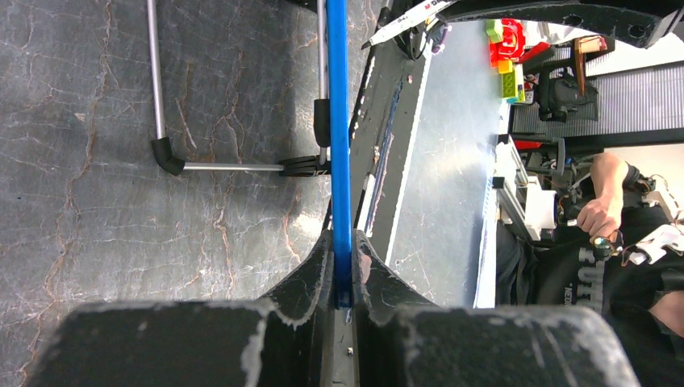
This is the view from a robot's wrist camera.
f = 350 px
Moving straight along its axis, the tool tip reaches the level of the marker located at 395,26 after 142 mm.
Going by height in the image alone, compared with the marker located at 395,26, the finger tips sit lower.
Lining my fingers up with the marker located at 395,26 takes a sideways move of 34 mm right.
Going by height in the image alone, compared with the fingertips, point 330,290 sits lower.
